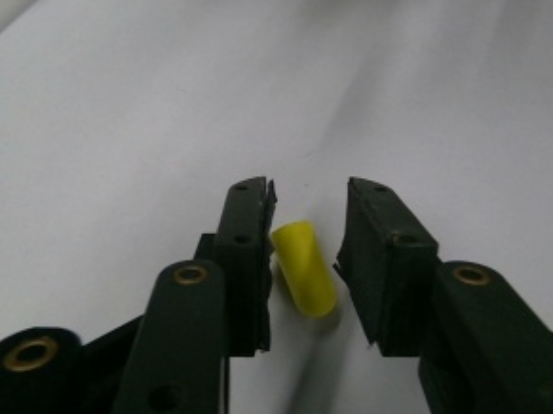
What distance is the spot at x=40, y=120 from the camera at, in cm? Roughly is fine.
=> Its depth is about 15 cm.
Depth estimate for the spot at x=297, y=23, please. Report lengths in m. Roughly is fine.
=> About 0.17 m.
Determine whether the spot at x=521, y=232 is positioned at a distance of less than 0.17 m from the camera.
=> yep
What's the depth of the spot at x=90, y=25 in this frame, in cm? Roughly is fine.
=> Approximately 17 cm.
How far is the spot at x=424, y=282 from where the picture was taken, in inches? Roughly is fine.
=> Approximately 3 in.
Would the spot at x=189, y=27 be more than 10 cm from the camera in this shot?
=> yep
